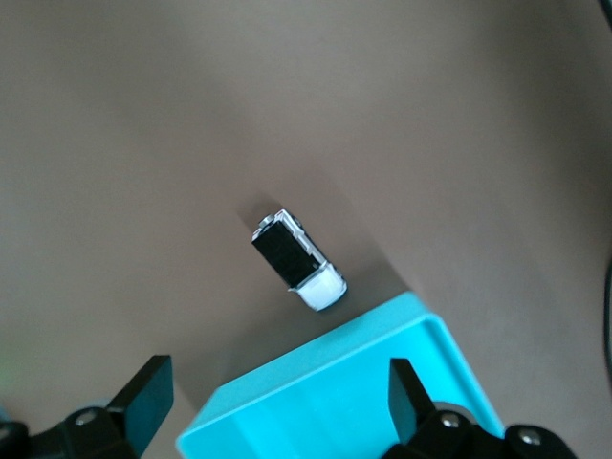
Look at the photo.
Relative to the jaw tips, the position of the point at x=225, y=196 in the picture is higher.
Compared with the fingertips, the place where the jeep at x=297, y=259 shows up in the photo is higher.
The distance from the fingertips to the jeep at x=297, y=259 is 21 centimeters.
